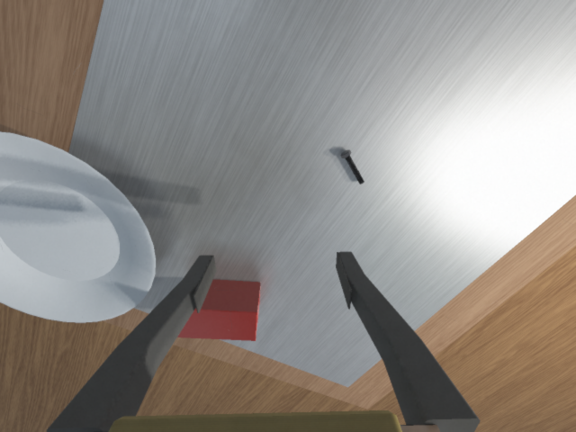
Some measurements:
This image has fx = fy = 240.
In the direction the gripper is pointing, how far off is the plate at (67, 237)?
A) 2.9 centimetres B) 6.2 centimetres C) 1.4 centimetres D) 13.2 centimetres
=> B
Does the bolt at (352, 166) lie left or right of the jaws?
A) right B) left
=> A
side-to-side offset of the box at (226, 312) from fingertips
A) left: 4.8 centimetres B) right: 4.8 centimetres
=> A
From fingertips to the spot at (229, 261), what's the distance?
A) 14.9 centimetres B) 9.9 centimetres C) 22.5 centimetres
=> B
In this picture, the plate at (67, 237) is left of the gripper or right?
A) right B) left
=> B
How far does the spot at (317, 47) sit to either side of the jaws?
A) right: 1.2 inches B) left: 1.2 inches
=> A
